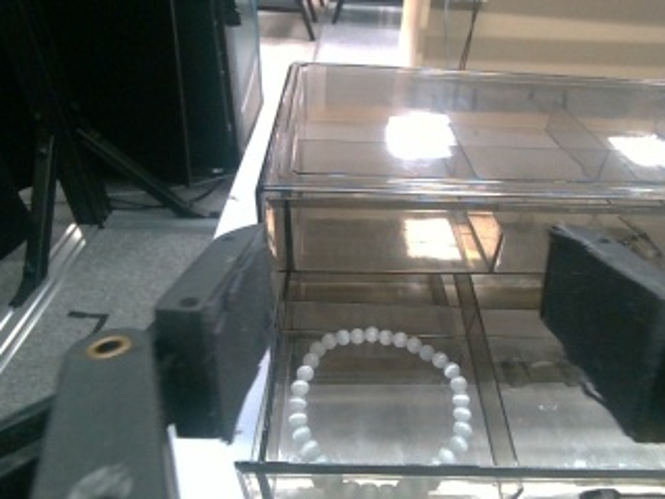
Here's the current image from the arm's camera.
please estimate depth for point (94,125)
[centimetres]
Along the camera's viewing axis, point (94,125) is 139.1 cm out.

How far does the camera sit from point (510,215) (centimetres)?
The depth of point (510,215) is 14.6 cm.

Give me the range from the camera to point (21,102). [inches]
The camera sees point (21,102) at a depth of 48.2 in.

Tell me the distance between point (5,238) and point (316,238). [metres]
The actual distance between point (5,238) and point (316,238) is close to 1.233 m.

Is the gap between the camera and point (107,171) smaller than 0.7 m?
no

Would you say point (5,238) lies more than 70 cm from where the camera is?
yes

